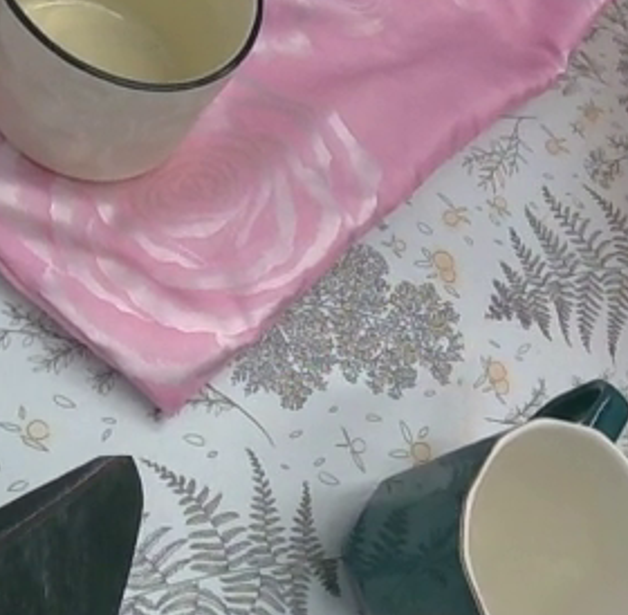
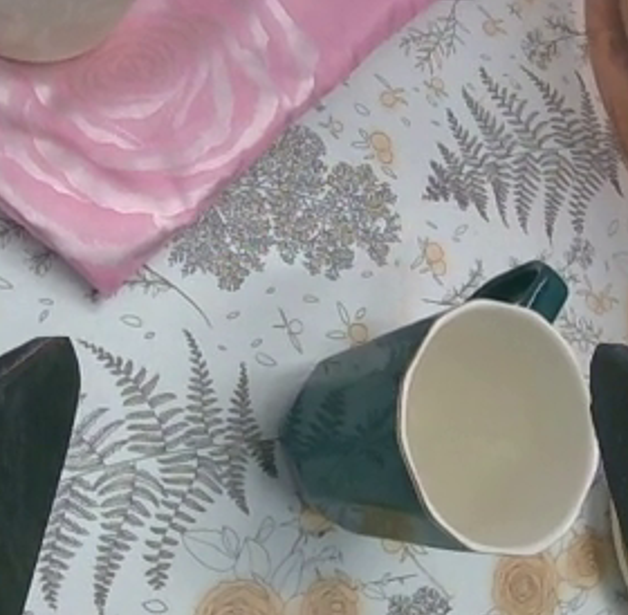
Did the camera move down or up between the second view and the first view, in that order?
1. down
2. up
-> 2
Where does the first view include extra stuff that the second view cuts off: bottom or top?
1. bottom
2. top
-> 2
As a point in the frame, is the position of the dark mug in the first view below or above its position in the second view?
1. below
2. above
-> 1
